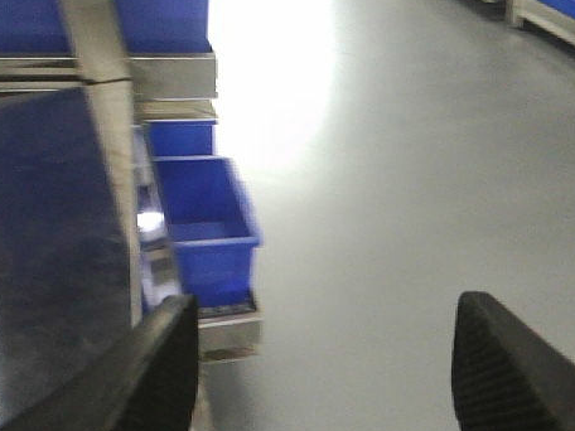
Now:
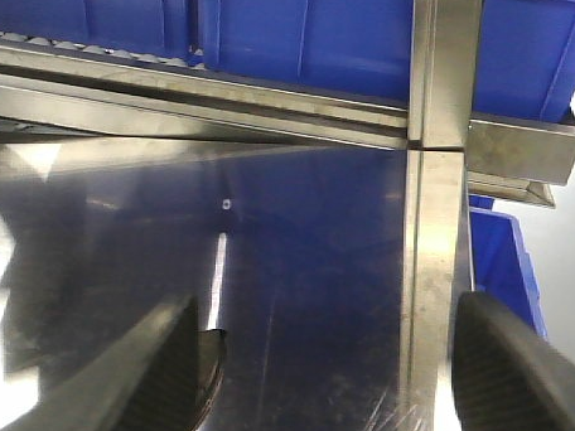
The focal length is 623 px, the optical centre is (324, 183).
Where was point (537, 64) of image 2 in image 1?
[173, 9]
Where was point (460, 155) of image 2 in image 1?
[126, 83]
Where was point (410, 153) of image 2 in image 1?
[86, 88]
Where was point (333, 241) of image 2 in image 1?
[21, 151]
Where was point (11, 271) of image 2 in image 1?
out of view
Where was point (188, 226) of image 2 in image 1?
out of view
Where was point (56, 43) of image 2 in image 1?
out of view
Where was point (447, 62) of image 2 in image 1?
[91, 9]
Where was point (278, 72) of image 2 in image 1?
out of view
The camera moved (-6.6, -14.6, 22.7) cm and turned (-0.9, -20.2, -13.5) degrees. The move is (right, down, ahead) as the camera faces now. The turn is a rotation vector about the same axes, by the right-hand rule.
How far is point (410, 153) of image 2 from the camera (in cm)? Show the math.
Same point in image 1: (86, 88)
Lens distortion: small
Without the rotation = (86, 88) rotated by (0.9, 20.2, 13.5) degrees = (342, 59)
Disparity in y = 59 - 153 = -94 px
Pixels from centre = 59 - 183 = -124 px
Depth = (focal length × move down - pixels from centre × move ahead) / disparity = (623 × (-14.6) - (-124) × 22.7) / (-94) = (-9095.8 - (-2814.8)) / (-94) = -6281 / (-94) = 66.8 cm
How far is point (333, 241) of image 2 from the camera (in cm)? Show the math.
Same point in image 1: (21, 151)
Lens distortion: small
Without the rotation = (21, 151) rotated by (0.9, 20.2, 13.5) degrees = (274, 106)
Disparity in y = 106 - 241 = -135 px
Pixels from centre = 106 - 183 = -77 px
Depth = (focal length × move down - pixels from centre × move ahead) / disparity = (623 × (-14.6) - (-77) × 22.7) / (-135) = (-9095.8 - (-1747.9)) / (-135) = -7347.9 / (-135) = 54.4 cm
